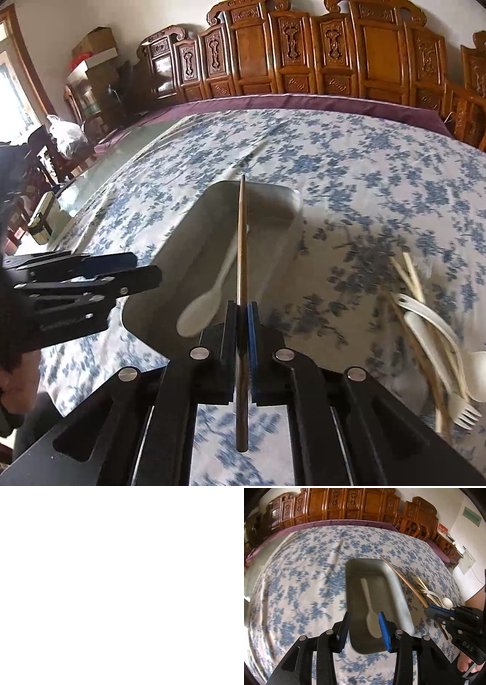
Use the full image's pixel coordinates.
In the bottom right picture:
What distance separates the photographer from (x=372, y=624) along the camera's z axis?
0.20m

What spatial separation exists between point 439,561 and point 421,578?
359 millimetres

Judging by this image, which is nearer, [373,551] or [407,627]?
[407,627]

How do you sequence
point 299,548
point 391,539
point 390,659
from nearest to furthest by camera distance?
point 390,659
point 299,548
point 391,539

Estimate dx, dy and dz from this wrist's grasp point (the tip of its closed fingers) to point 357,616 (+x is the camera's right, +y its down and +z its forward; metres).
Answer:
(-0.017, 0.021, 0.073)

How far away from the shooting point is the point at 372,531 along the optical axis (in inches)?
18.15

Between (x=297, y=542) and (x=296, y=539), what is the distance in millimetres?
43

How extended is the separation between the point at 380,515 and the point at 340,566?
3.663 ft

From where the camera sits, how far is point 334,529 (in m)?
0.42

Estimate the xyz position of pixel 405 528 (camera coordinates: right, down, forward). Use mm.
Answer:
(439, -670, 764)

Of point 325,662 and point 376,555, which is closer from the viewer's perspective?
point 325,662

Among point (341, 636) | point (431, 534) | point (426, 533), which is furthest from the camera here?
point (431, 534)

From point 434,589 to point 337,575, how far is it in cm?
35.9

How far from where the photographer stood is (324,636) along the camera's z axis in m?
0.07

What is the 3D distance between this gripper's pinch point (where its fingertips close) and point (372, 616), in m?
0.08

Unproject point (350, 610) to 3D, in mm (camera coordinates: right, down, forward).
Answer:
(-32, 44, 208)

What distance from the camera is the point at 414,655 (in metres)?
0.17

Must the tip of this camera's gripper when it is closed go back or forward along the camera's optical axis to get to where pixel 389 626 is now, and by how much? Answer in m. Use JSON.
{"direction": "back", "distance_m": 0.042}

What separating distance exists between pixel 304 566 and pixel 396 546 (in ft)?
1.37

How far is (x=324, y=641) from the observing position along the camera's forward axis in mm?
64

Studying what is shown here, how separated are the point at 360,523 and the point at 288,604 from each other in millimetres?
1010

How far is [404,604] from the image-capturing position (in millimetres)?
182

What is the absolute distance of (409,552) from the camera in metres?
0.41

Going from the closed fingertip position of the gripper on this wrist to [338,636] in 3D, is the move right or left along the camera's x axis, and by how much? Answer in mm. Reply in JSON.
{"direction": "left", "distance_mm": 23}

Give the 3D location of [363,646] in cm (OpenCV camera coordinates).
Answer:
(-0.3, 11.5, 16.9)

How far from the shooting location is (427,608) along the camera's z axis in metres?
0.12

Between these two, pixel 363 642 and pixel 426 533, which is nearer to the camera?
pixel 363 642
